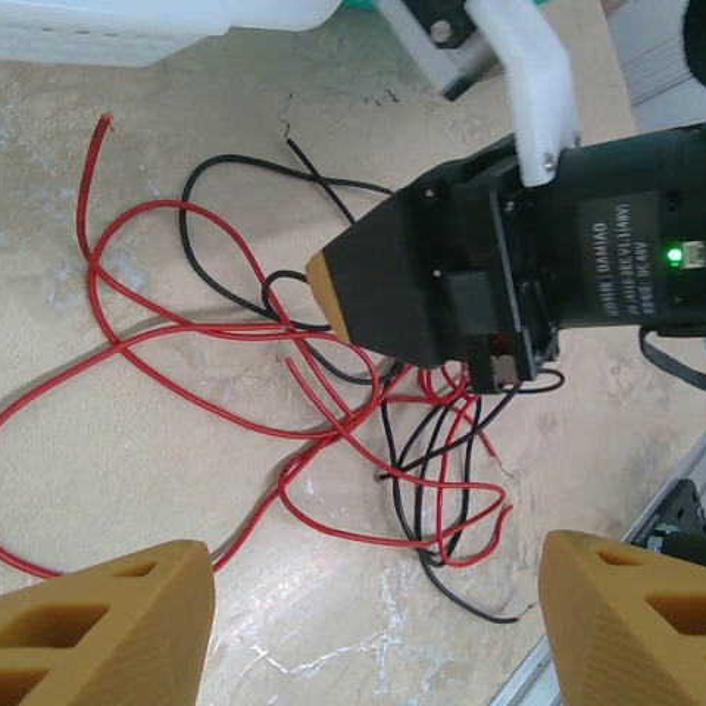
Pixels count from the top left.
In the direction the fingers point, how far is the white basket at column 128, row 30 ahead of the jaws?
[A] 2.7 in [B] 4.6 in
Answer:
B
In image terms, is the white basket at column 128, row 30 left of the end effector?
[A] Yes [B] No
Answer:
A
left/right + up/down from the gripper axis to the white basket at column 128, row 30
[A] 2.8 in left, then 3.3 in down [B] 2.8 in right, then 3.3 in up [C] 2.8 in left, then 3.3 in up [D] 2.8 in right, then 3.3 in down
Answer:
C
